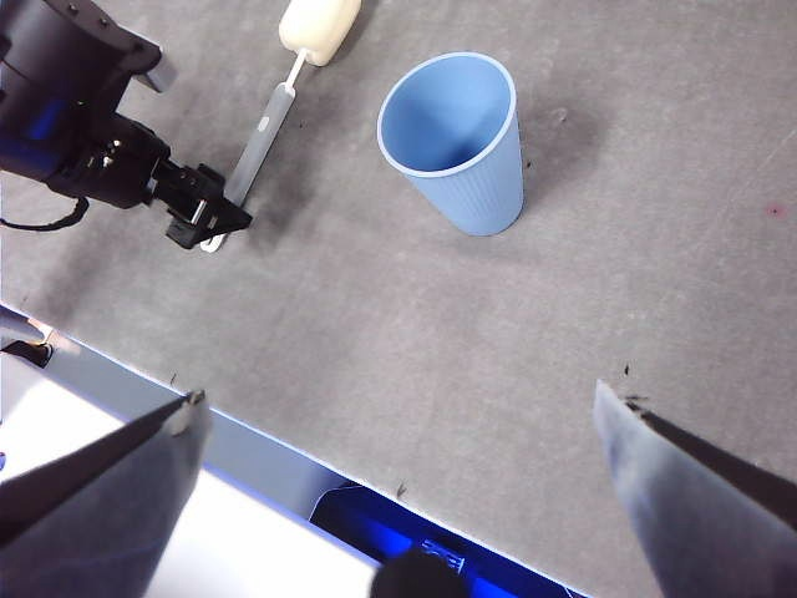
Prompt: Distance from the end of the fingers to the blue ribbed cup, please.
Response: Around 28.5 centimeters, I'd say.

